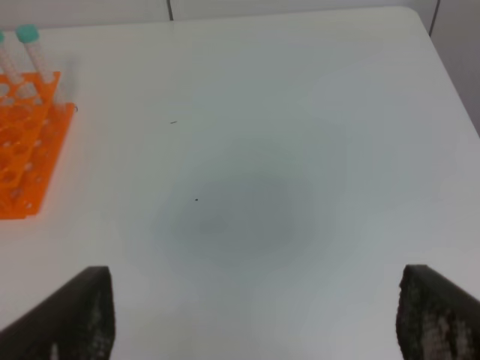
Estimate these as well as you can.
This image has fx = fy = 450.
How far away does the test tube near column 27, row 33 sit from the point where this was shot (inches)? 18.1
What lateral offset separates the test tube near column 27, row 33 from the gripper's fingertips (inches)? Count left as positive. 8.5
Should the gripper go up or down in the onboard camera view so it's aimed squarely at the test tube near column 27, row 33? up
